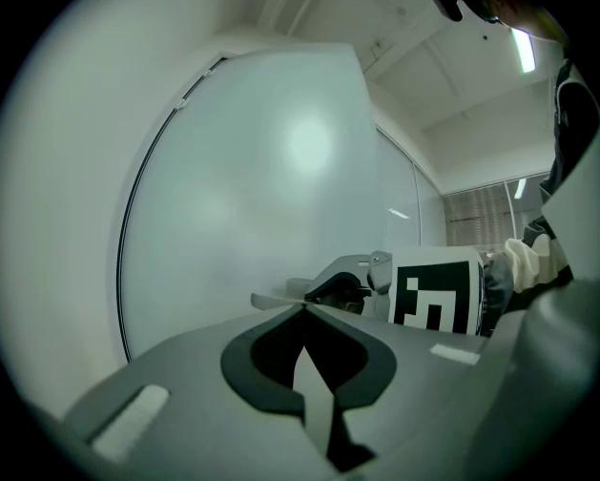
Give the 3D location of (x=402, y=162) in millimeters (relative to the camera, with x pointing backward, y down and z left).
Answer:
(-1210, -818, -1071)

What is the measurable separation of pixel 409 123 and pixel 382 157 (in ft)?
4.567

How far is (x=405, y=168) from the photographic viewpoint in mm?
1236

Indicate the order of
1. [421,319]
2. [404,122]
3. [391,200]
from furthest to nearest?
1. [404,122]
2. [391,200]
3. [421,319]

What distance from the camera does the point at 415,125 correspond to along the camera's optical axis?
1503 mm

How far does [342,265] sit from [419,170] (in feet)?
6.922

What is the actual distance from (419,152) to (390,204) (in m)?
1.385

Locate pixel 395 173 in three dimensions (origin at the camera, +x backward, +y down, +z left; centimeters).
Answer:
(-112.5, -63.0, -89.2)

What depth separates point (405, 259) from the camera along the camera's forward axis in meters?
0.095

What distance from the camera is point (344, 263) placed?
17.5cm

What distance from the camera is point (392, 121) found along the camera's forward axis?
47.82 inches

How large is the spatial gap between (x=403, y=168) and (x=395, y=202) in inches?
20.47

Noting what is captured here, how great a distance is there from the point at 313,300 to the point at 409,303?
13.5cm

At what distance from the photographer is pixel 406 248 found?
96 mm

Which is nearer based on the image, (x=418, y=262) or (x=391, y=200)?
(x=418, y=262)

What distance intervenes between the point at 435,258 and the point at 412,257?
0.055ft

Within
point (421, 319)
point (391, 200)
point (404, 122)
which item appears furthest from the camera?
point (404, 122)

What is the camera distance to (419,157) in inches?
57.16

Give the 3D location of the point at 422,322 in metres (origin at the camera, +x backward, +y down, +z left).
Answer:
(-0.071, 0.055, -0.081)

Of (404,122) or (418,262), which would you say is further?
(404,122)

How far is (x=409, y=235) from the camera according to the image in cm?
118.0

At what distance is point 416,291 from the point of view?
0.267 ft
